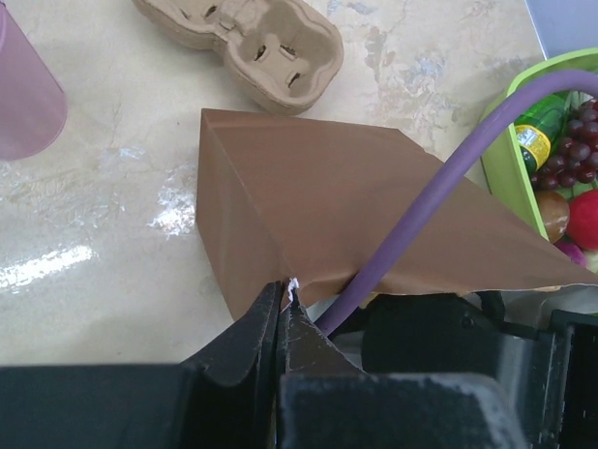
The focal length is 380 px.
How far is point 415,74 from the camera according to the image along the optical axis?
0.50 m

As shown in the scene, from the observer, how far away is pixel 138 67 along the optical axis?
15.69 inches

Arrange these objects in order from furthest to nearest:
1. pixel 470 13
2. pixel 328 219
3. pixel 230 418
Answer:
1. pixel 470 13
2. pixel 328 219
3. pixel 230 418

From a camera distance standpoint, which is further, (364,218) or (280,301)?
(364,218)

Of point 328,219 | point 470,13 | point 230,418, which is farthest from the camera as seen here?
point 470,13

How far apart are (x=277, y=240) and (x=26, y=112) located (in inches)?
10.93

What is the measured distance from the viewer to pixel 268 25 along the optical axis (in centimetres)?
39.7

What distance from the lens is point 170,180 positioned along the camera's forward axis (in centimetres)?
39.8

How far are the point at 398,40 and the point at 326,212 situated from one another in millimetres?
416

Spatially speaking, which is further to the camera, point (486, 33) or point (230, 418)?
point (486, 33)

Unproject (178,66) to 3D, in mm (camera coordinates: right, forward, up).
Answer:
(-131, 411, 172)

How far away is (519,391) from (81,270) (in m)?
0.37

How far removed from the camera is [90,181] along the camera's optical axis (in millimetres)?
375

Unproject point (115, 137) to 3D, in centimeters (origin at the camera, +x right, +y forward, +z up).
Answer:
(-18.7, 38.5, 8.8)

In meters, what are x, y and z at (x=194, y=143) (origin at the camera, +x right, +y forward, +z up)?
(-0.113, 0.408, 0.087)

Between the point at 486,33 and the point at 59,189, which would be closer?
the point at 59,189

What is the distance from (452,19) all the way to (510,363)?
1.770ft

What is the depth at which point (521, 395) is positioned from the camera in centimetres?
14.5

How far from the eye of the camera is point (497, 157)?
478mm

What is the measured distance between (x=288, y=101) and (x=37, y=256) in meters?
0.28

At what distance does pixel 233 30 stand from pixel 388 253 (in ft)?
1.05

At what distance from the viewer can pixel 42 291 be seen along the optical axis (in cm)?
35.4

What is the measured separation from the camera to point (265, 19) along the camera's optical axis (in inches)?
15.11
